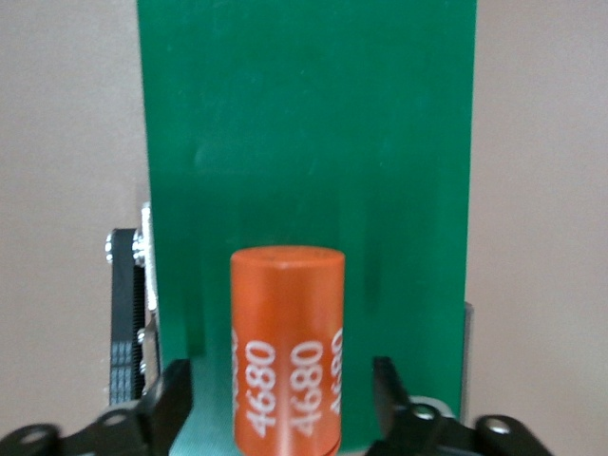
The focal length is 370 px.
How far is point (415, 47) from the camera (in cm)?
16.6
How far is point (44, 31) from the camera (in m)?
0.201
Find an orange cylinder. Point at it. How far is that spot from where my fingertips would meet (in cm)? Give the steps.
Where the fingertips would meet: pixel (283, 371), depth ~ 16.4 cm
Orange cylinder: pixel (287, 342), depth ~ 12.3 cm
Forward = object depth - fingertip depth = 12.3 - 16.4 = -4.1 cm
Right of the fingertips ~ 0.4 cm
Down from the fingertips ~ -2.5 cm
Straight-line distance = sqrt(forward**2 + right**2 + down**2) = sqrt((-4.1)**2 + 0.4**2 + (-2.5)**2) = 4.8 cm
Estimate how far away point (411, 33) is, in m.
0.165
